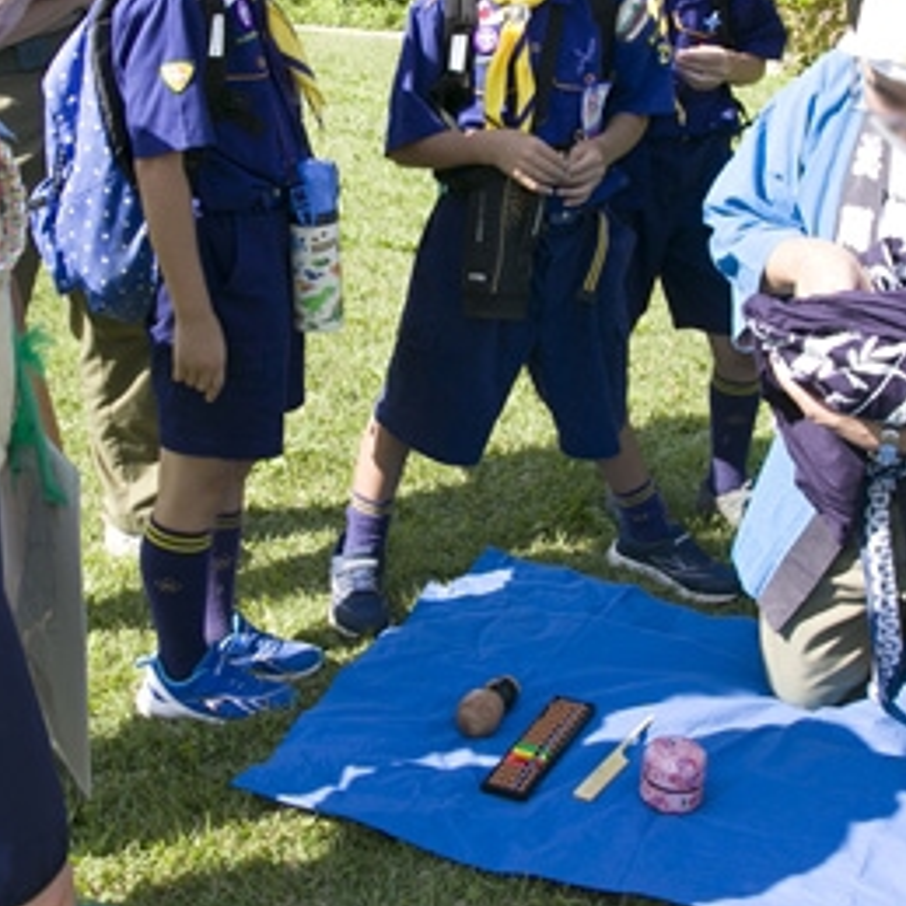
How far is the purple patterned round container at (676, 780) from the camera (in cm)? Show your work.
Endpoints: (672, 735), (672, 815)
Real size ≈ 16.8 cm
Size in pixels = 815 - 735 = 80 px
Focal length ≈ 1520 px
Depth = focal length × real size / size in pixels = 1520 × 16.8 / 80 = 319.2 cm
